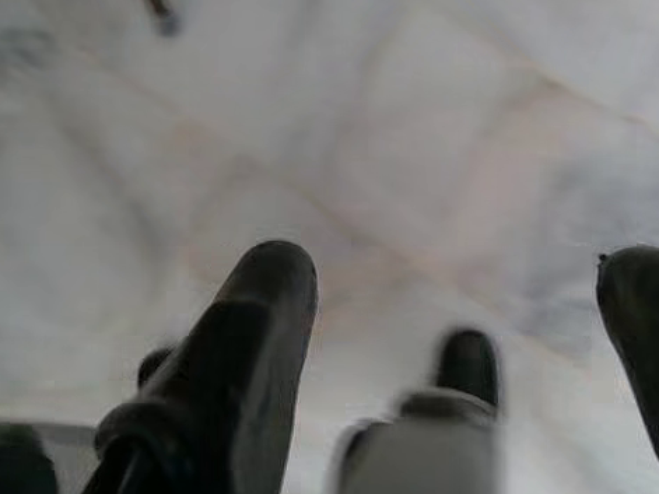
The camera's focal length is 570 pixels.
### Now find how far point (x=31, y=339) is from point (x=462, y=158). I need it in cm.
Approx. 66.1 cm.

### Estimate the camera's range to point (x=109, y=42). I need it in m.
Approx. 0.827 m.

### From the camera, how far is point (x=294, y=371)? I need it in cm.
Approx. 8.3 cm.

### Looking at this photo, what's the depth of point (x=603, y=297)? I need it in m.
Approx. 0.098 m.

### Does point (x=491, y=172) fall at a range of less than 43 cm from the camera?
No.

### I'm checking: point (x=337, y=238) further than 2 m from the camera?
No.

